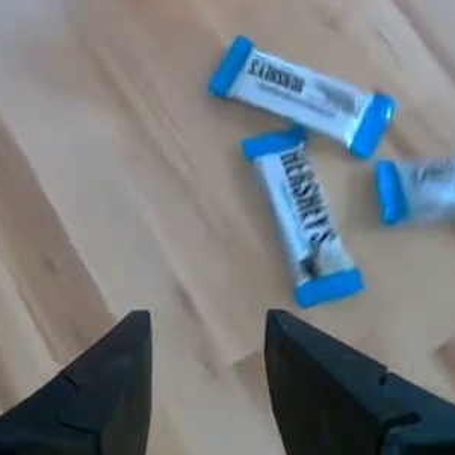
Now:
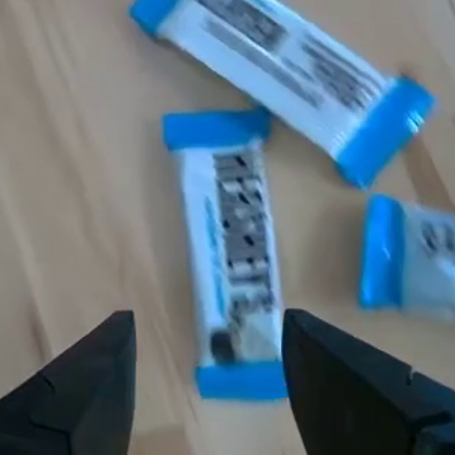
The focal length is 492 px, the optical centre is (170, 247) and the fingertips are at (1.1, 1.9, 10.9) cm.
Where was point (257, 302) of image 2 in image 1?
[324, 235]
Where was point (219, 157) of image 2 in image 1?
[284, 156]
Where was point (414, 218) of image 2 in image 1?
[403, 168]
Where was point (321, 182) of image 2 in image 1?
[343, 159]
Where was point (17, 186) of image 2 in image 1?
[150, 204]
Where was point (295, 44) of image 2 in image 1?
[312, 86]
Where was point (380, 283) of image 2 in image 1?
[394, 208]
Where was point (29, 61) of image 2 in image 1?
[145, 127]
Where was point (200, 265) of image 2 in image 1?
[284, 223]
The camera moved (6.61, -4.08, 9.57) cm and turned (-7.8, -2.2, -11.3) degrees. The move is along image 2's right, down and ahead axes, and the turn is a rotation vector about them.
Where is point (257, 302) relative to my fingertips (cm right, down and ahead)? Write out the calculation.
In image 1: (324, 235)
Lens distortion: small
Without the rotation = (324, 235) rotated by (7.8, 2.2, 11.3) degrees = (352, 200)
Shift in y = 200 − 302 = -102 px
Pixels from centre = 200 − 247 = -47 px
Depth = (focal length × move down − pixels from centre × move ahead) / shift = (492 × (-4.08) − (-47) × 9.57) / (-102) = (-2007.36 − (-449.79)) / (-102) = -1557.57 / (-102) = 15.3 cm
Right of the camera = (x − centre x) × depth / focal length = (257 − 170) × 15.3 / 492 = 2.7 cm
Down from the camera = (y − centre y) × depth / focal length = (302 − 247) × 15.3 / 492 = 1.7 cm
From the fingertips = (right, down, depth) − fingertips = (2.7, 1.7, 15.3) − (1.1, 1.9, 10.9) = (1.6, -0.2, 4.4) cm
Between the fingers? no
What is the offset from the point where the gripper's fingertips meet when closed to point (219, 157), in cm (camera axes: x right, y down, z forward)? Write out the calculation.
In image 1: (284, 156)
Lens distortion: small
Without the rotation = (284, 156) rotated by (7.8, 2.2, 11.3) degrees = (331, 111)
Shift in x = 331 − 219 = 112 px
Pixels from centre = 331 − 170 = 161 px
Depth = (focal length × move right − pixels from centre × move ahead) / shift = (492 × 6.61 − 161 × 9.57) / 112 = (3252.12 − 1540.77) / 112 = 1711.35 / 112 = 15.3 cm
Right of the camera = (x − centre x) × depth / focal length = (219 − 170) × 15.3 / 492 = 1.5 cm
Down from the camera = (y − centre y) × depth / focal length = (157 − 247) × 15.3 / 492 = -2.8 cm
From the fingertips = (right, down, depth) − fingertips = (1.5, -2.8, 15.3) − (1.1, 1.9, 10.9) = (0.4, -4.7, 4.4) cm
Between the fingers? no
